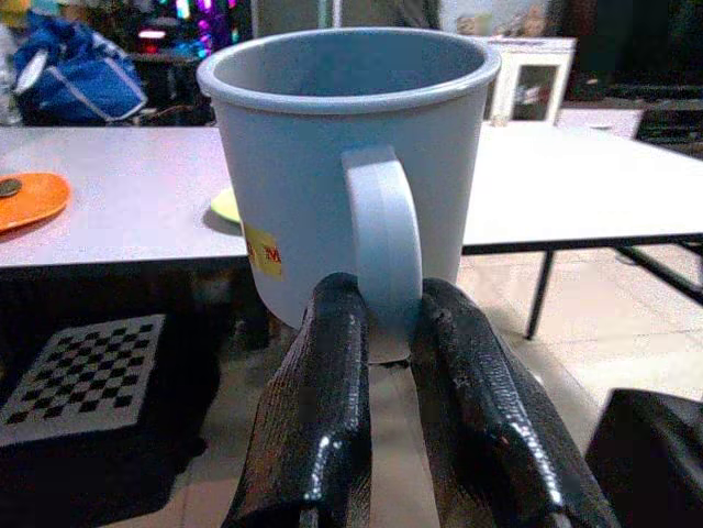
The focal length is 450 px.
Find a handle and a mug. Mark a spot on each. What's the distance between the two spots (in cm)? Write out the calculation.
Handle: at (387, 235), depth ≈ 8.4 cm
Mug: at (349, 127), depth ≈ 9.6 cm
Difference across the image ≈ 2.5 cm
Depth difference = 9.6 - 8.4 = 1.2 cm
Straight-line distance = √(difference across the image² + depth difference²) = √(2.5² + 1.2²) = 2.8 cm
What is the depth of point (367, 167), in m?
0.090
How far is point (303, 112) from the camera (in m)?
0.094
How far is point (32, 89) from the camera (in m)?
1.026
